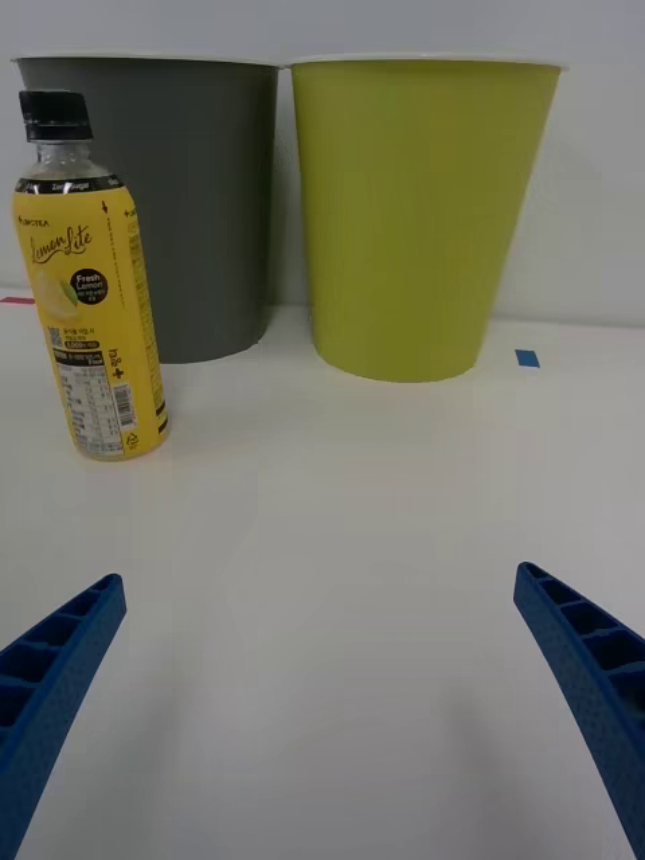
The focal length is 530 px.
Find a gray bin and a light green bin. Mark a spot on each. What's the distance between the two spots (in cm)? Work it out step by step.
Gray bin: pixel (188, 203), depth ≈ 39.5 cm
Light green bin: pixel (414, 215), depth ≈ 36.9 cm
Offset across the image ≈ 16.6 cm
Depth offset = 39.5 − 36.9 = 2.6 cm
Straight-line distance = √(offset across the image² + depth offset²) = √(16.6² + 2.6²) = 16.8 cm
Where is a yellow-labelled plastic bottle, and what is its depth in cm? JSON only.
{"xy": [90, 290], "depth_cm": 28.4}
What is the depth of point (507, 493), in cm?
32.8
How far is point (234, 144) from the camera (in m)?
0.39
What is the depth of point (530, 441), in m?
0.38
